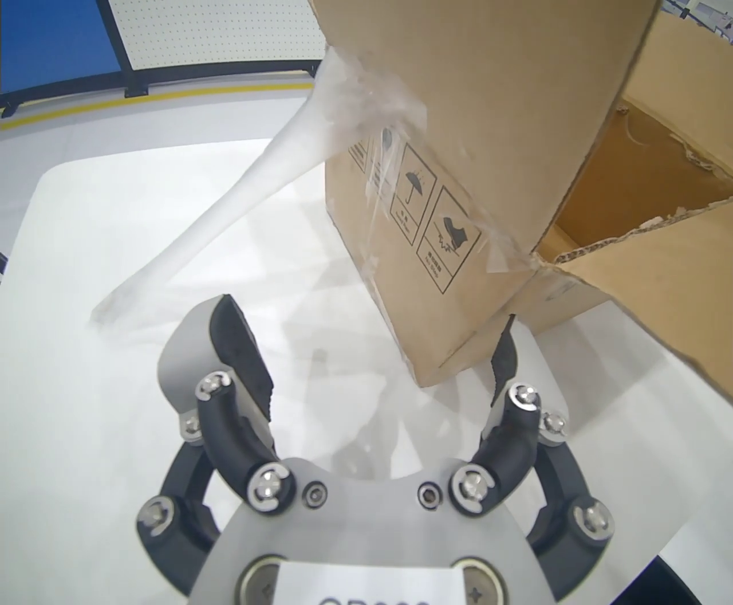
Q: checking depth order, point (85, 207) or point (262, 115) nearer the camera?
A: Point (85, 207).
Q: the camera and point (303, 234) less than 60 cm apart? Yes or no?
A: Yes.
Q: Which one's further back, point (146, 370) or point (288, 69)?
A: Point (288, 69).
